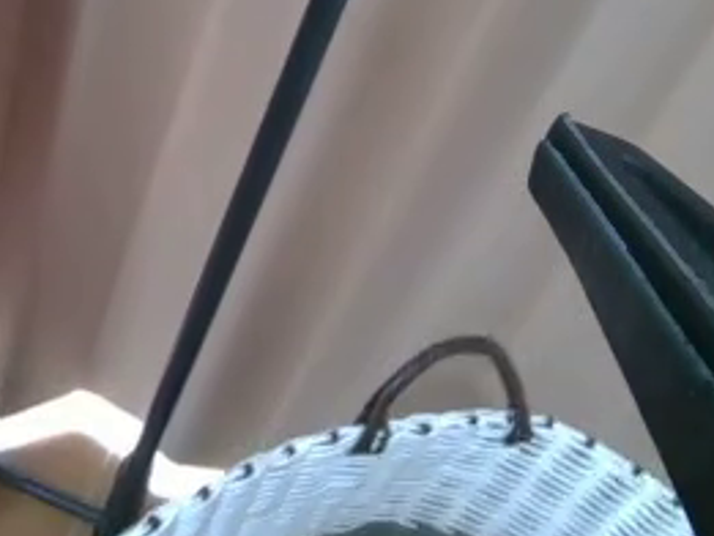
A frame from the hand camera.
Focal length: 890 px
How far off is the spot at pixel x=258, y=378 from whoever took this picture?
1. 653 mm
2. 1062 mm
2.

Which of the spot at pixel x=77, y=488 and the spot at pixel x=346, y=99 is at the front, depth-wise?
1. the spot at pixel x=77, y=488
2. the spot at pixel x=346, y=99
2.

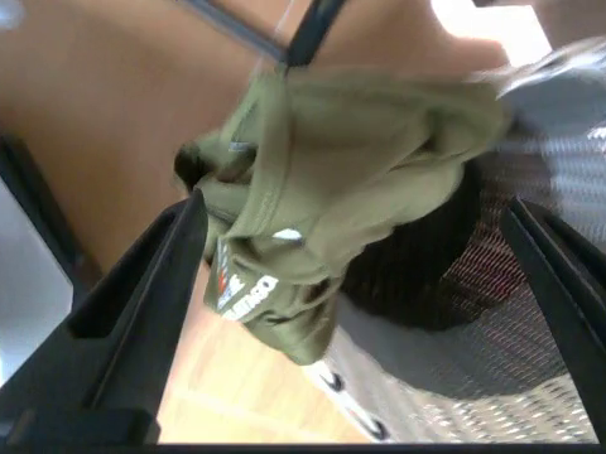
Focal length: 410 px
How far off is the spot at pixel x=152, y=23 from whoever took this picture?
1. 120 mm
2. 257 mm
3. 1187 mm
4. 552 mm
4.

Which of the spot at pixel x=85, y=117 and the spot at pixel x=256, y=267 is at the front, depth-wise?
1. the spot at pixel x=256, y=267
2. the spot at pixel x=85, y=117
1.

